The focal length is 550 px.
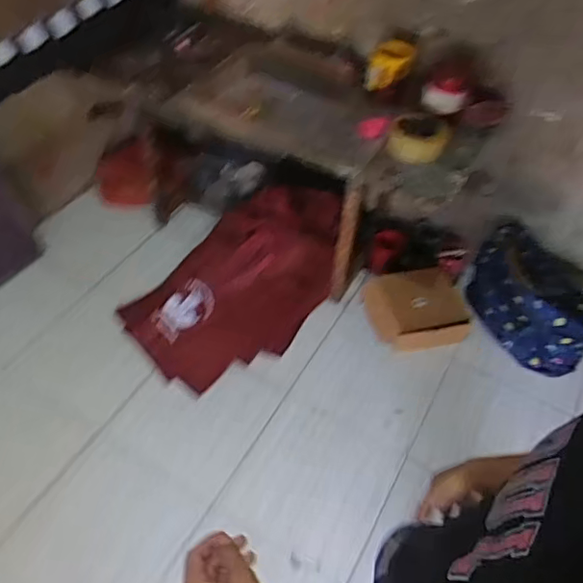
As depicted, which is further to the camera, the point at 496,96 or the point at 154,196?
the point at 154,196

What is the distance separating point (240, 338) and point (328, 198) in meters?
0.566

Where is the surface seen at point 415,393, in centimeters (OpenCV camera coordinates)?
(38.7, 32.1, 171.9)

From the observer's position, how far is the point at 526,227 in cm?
175.0

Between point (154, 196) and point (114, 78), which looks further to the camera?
point (154, 196)

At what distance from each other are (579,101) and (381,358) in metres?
0.920

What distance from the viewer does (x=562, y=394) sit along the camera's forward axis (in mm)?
1679

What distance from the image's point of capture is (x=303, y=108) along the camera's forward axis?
1.679 meters

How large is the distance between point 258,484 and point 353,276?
75.4 centimetres

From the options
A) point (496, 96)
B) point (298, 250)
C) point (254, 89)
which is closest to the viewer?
point (496, 96)

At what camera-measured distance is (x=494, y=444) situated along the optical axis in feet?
5.290

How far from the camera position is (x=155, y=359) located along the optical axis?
1767mm

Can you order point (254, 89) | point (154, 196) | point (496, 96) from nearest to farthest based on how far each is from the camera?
point (496, 96), point (254, 89), point (154, 196)

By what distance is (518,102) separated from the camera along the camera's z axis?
1.487 metres

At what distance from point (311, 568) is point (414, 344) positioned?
744 millimetres

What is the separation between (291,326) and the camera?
194.2cm

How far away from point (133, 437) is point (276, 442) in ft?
1.428

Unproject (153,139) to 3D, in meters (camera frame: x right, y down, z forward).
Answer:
(-0.481, -0.528, 1.916)

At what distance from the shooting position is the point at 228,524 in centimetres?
145.0

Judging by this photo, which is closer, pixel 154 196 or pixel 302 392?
pixel 302 392

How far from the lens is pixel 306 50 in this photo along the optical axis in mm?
1656

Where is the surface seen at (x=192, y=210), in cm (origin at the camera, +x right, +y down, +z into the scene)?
(-39.0, -32.1, 217.3)

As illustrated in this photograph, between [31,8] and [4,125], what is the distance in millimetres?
354
